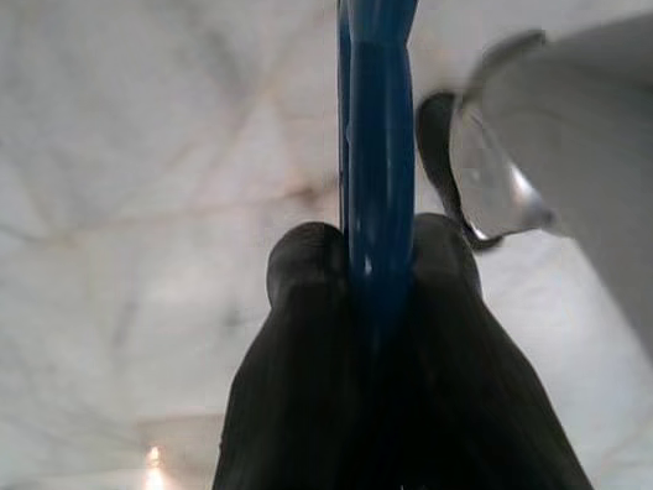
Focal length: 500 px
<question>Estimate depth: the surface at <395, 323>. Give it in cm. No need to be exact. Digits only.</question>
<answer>7</answer>
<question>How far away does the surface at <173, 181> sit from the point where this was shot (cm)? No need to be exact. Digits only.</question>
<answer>64</answer>
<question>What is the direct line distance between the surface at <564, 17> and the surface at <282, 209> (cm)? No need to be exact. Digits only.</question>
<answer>38</answer>
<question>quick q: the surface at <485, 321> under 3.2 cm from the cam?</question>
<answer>No.</answer>
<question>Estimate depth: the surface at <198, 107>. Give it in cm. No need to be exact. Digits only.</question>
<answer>60</answer>
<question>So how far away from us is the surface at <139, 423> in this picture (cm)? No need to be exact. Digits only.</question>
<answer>80</answer>
